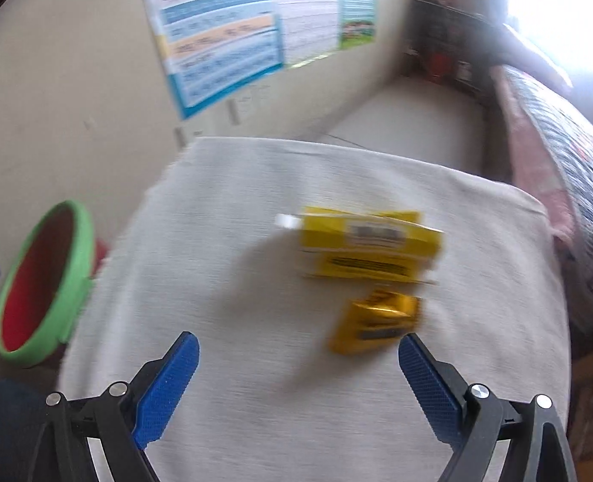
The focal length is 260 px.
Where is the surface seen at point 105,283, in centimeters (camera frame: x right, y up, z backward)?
(-20.6, -4.1, -22.6)

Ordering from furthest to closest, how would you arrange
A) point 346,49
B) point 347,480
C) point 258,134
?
point 346,49 → point 258,134 → point 347,480

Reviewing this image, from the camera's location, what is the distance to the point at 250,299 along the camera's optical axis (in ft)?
0.702

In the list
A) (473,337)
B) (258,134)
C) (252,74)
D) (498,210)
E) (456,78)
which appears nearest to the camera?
(473,337)

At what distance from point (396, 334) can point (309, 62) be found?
3.165ft

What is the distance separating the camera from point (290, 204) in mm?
272

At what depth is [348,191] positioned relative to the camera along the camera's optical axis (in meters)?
0.279

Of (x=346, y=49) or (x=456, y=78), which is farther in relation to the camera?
(x=456, y=78)

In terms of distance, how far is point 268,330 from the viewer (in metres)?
0.198

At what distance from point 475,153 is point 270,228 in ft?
4.333

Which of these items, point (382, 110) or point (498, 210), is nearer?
point (498, 210)

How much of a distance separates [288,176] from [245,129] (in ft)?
1.746

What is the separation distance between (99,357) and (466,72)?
249.7cm

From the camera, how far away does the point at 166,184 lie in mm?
307

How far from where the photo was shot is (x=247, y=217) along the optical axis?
26.6cm

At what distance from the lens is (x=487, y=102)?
4.583ft

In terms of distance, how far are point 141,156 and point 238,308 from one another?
1.560 feet

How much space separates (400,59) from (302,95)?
1.316 meters

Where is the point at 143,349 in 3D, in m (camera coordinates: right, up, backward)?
(-0.135, -0.093, -0.188)

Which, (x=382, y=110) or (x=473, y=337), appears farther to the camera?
(x=382, y=110)

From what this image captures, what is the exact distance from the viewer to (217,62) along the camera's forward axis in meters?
0.521

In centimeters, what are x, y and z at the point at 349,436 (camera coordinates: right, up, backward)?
(3.8, -13.8, -14.6)

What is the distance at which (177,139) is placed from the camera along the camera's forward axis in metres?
0.553
